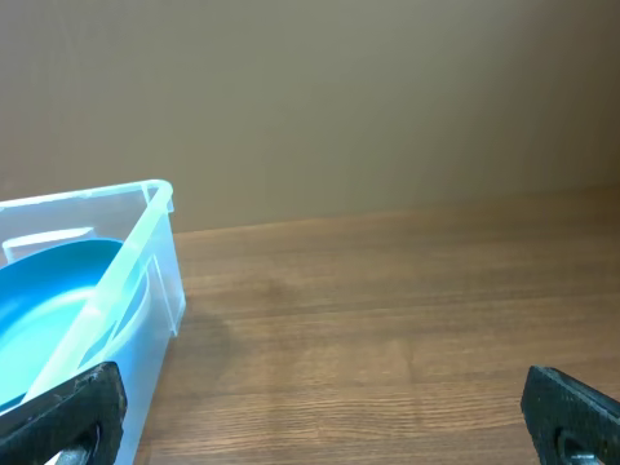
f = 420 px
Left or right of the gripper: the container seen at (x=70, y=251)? Left.
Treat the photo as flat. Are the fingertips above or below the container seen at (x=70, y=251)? Below.
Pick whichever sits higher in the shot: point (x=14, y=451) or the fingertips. The fingertips.
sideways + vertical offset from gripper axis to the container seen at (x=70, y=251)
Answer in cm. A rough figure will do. Left: 27 cm, down: 12 cm.
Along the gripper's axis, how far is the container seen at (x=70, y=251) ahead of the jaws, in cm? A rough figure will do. 30 cm.
